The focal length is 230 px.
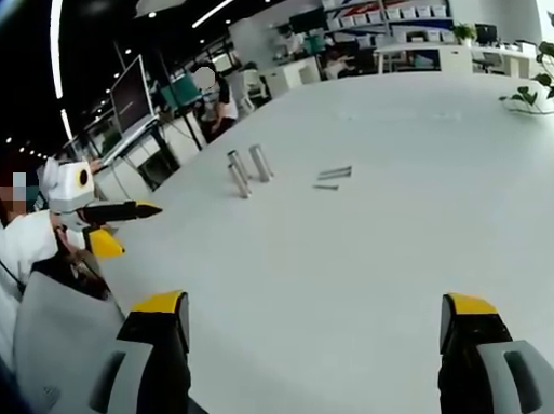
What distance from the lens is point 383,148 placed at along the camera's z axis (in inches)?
13.83

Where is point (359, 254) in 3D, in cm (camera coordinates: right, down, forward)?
(8.2, 4.9, 21.7)

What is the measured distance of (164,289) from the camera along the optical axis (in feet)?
0.92

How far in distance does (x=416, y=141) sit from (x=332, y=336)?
1.111 ft

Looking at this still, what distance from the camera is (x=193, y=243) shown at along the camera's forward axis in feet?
1.11

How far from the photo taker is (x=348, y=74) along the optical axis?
3.42 m

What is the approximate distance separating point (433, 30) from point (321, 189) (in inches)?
195.29

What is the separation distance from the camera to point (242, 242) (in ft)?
0.99

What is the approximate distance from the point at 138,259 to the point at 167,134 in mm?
1913

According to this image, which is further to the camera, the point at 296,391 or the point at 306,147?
the point at 306,147

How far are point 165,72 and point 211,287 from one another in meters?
1.99

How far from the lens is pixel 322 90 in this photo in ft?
2.78

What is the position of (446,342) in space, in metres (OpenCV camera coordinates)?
(0.049, 0.042, 0.046)

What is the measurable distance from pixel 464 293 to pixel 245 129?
721 mm

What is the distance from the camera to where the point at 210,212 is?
390 millimetres

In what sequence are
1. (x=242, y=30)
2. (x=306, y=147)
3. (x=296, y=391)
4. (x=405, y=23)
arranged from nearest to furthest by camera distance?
(x=296, y=391), (x=306, y=147), (x=405, y=23), (x=242, y=30)

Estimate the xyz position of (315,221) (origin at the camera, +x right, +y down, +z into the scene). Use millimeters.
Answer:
(48, 18, 278)

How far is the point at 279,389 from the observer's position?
141 millimetres

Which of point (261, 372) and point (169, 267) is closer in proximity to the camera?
point (261, 372)

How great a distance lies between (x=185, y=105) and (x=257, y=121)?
4.290 ft

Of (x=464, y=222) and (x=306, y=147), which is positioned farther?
(x=306, y=147)

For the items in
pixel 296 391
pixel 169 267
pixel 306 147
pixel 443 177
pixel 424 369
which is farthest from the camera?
pixel 306 147

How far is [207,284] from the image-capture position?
0.26m
